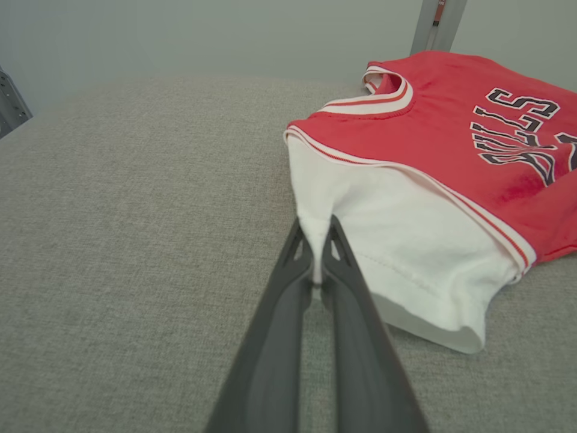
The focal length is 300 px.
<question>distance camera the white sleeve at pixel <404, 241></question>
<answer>14.1 cm</answer>
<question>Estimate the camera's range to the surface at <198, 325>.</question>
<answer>14.5 cm</answer>
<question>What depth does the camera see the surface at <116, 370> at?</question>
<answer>13.3 cm</answer>
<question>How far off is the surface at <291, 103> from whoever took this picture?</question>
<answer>30.1 cm</answer>
